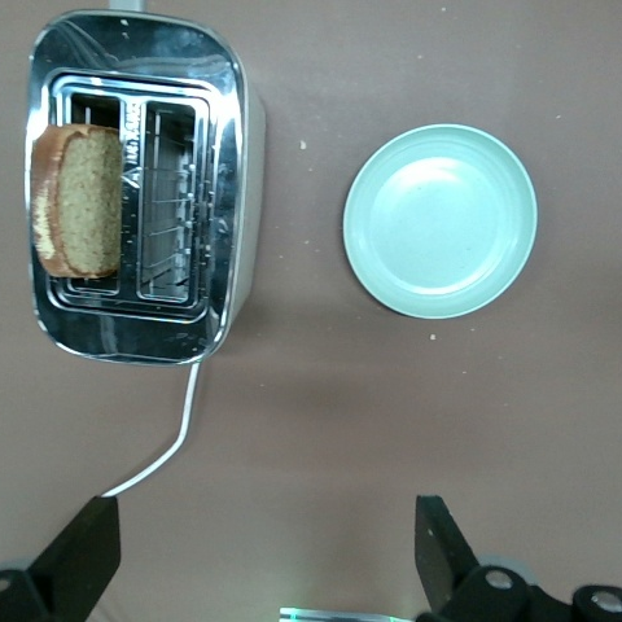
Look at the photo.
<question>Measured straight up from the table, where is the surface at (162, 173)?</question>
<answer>around 15.4cm</answer>
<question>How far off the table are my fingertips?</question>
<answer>around 40.3cm</answer>
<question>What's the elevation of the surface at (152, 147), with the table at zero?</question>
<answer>around 17.0cm</answer>
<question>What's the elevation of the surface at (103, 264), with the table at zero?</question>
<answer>around 17.4cm</answer>
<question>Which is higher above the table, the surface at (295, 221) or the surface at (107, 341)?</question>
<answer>the surface at (107, 341)</answer>
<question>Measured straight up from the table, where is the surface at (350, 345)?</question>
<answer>around 0.0cm</answer>
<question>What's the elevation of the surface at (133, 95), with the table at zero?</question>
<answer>around 18.3cm</answer>
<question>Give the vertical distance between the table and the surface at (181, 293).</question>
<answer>around 17.6cm</answer>
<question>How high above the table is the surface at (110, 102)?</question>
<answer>around 17.7cm</answer>
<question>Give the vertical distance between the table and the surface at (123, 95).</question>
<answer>around 18.3cm</answer>
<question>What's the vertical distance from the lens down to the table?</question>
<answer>around 54.7cm</answer>
